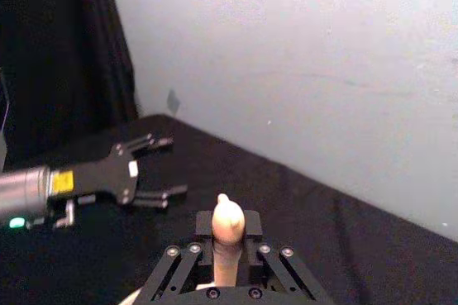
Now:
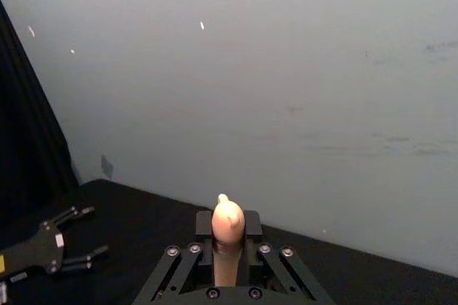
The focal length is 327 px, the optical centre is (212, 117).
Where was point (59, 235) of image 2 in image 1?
[133, 164]
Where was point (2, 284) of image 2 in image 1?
[70, 203]
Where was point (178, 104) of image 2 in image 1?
[281, 40]
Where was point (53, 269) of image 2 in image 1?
[125, 200]
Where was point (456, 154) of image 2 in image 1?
out of view
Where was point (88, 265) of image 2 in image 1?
[164, 204]
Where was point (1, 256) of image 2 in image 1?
[70, 172]
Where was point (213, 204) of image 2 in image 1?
[294, 164]
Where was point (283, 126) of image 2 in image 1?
[432, 84]
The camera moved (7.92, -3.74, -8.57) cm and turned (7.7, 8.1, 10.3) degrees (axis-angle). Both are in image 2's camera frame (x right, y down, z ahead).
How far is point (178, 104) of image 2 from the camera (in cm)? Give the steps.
Same point in image 1: (281, 40)
Lens distortion: small
With the camera's turn undone = (281, 40) rotated by (-7.7, -8.1, -10.3) degrees = (223, 79)
Parallax in x = 223 − 178 = 45 px
Pixels from centre = 223 − 212 = 11 px
Depth = (focal length × move right − pixels from centre × move ahead) ÷ parallax = (327 × 7.92 − 11 × (-8.57)) ÷ 45 = (2589.84 − (-94.27)) ÷ 45 = 2684.11 ÷ 45 = 59.6 cm
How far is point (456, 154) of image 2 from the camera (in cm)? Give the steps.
Same point in image 1: out of view, so can't triangulate
Estimated depth ≈ 34.6 cm
